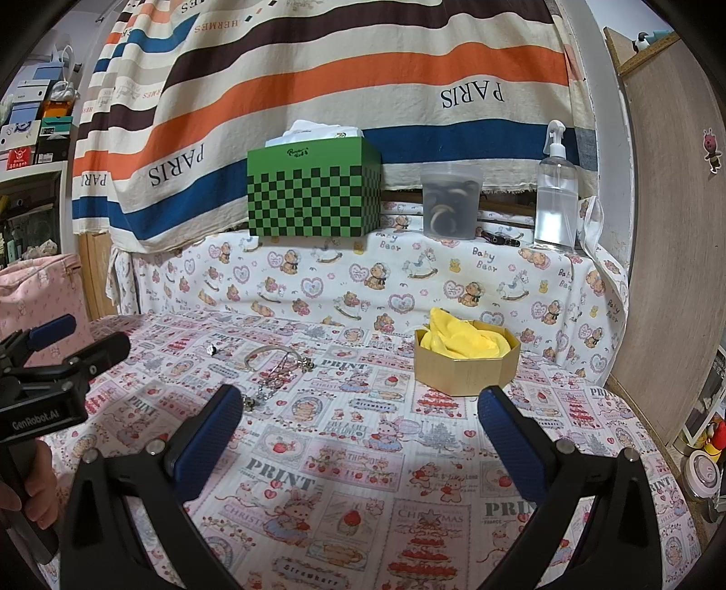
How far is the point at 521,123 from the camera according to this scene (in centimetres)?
31.5

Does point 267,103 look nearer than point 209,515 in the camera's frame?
No

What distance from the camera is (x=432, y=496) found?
0.509 ft

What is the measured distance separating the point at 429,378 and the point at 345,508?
16.5 centimetres

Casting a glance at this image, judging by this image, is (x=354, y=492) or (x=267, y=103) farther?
(x=267, y=103)

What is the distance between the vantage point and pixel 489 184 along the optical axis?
371 mm

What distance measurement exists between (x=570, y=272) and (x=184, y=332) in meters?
0.584

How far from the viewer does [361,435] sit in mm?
212

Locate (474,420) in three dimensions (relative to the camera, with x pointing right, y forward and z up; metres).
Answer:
(0.104, 0.225, -0.105)

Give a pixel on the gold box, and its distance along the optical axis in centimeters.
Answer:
(465, 370), 24.8 centimeters

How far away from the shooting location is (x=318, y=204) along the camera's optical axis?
34.4 cm

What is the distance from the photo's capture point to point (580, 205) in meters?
0.310

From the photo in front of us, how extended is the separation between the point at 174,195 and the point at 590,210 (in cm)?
69.0

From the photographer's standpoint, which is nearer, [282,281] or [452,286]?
[452,286]

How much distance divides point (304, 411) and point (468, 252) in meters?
0.272

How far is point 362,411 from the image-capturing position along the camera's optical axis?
240mm

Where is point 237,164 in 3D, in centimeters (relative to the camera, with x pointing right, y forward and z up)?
(-20.8, 39.1, 23.9)

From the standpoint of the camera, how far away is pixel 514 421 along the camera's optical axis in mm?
74
